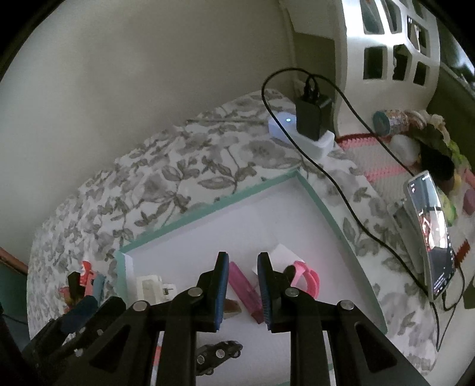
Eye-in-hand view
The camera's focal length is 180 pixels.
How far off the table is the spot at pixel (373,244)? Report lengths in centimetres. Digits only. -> 0.0
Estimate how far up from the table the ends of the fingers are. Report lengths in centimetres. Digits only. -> 8.7
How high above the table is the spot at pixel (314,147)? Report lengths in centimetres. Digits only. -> 2.0
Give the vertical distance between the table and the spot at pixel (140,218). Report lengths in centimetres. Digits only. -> 0.0
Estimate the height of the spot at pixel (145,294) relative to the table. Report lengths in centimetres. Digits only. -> 3.0
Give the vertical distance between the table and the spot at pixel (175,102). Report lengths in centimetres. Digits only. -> 4.2
